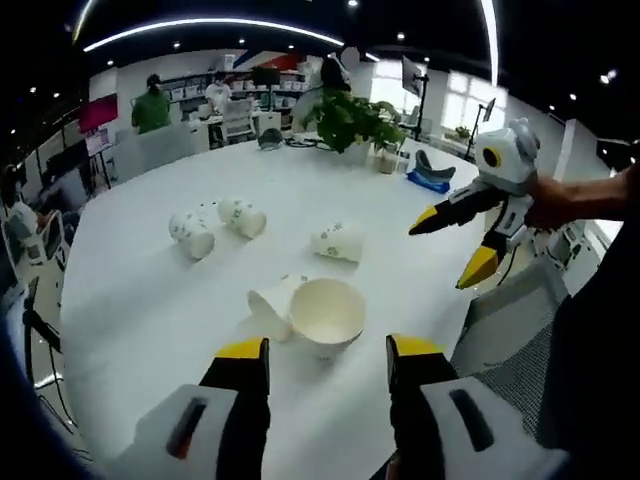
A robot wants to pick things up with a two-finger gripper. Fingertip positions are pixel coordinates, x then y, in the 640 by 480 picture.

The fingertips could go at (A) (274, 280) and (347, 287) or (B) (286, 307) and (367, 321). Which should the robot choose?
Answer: B

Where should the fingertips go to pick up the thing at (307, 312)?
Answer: [[283, 316], [367, 332]]

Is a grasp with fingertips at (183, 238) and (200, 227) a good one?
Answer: No

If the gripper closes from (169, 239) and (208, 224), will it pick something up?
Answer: Yes

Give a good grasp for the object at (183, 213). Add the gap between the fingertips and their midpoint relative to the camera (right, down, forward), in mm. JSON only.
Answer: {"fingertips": [[173, 243], [208, 222]], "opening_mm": 83, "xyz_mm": [-247, -14, 336]}

